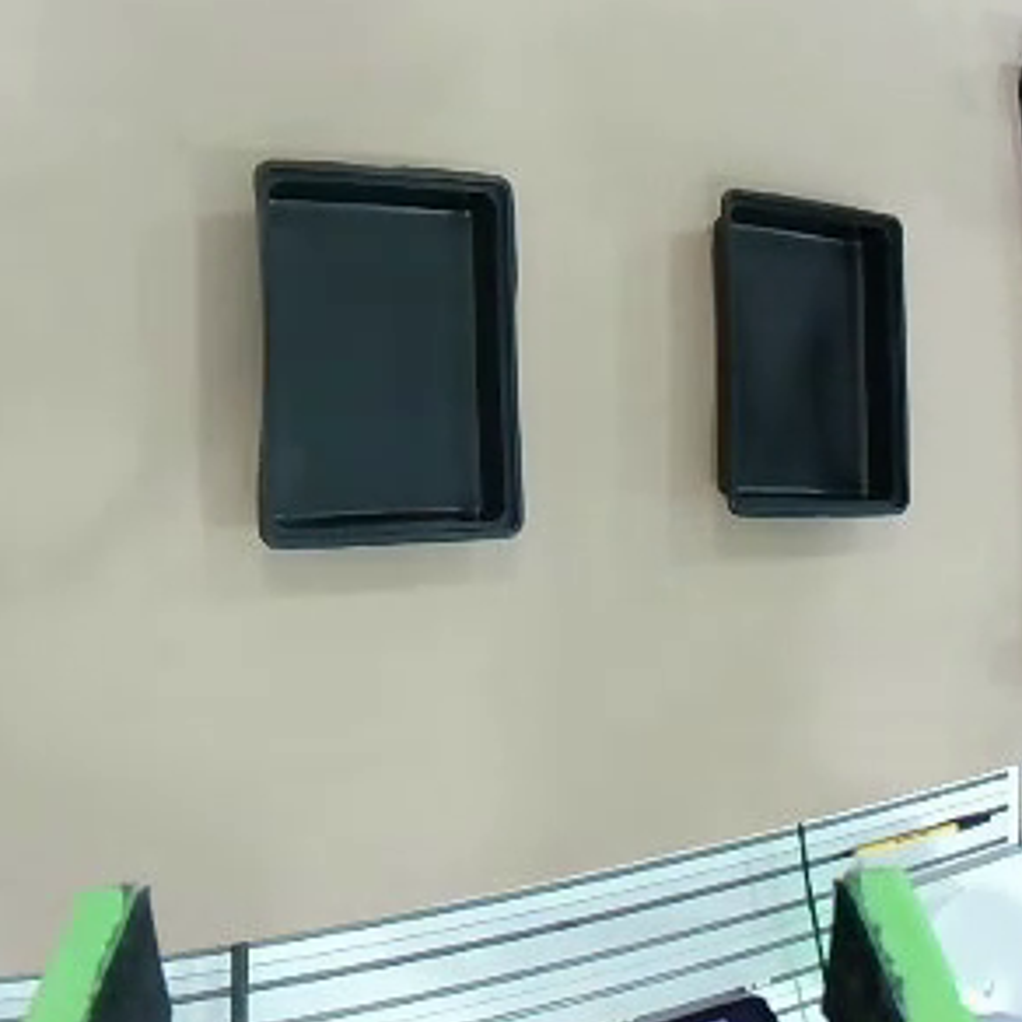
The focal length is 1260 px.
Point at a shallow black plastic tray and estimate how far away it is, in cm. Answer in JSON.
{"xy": [390, 264], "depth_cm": 65.3}
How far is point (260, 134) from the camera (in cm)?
62.3
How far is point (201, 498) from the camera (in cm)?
61.7
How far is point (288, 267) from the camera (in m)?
0.631
